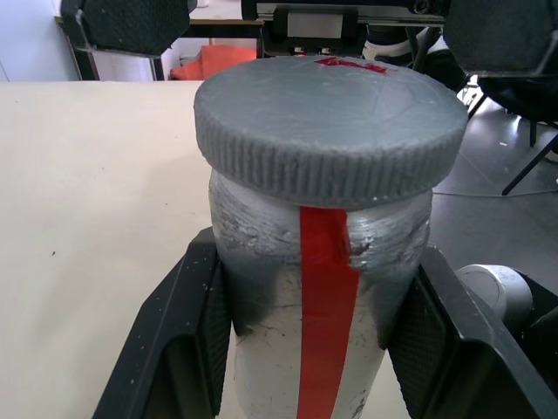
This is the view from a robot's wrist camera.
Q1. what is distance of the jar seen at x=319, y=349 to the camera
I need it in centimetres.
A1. 6.9

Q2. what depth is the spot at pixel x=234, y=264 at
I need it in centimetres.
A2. 6.7

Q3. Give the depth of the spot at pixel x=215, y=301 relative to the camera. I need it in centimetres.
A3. 6.8

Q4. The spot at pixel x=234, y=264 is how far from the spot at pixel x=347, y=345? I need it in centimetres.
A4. 2.8

